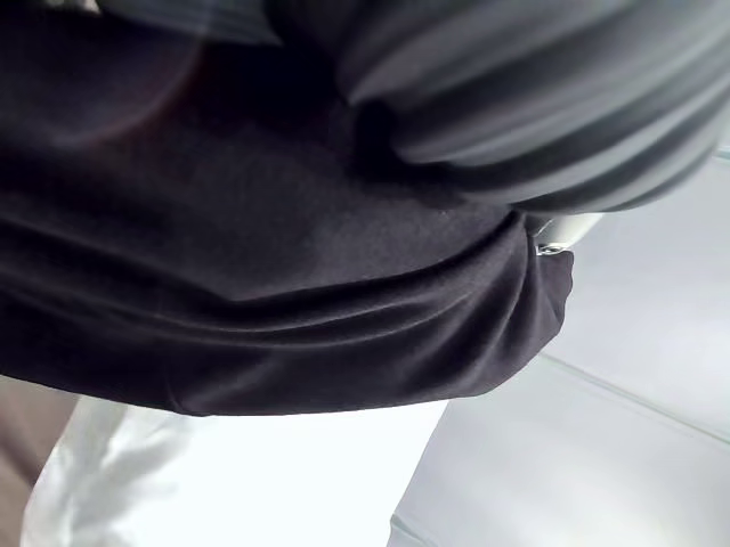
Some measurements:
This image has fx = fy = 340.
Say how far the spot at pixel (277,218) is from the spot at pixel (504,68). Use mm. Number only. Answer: 49
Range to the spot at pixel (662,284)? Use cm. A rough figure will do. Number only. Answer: 97
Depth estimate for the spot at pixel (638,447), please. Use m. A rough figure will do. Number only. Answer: 1.01
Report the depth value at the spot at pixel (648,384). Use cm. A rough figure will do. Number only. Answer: 99
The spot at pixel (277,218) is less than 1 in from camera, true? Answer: no
